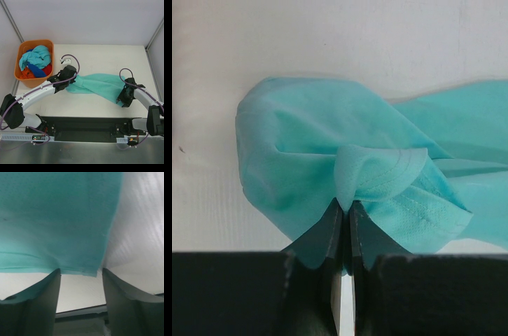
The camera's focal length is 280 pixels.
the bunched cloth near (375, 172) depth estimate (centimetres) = 13.7
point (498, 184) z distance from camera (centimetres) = 27.1
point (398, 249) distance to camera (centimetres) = 8.0
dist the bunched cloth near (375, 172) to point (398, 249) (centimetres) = 6.1
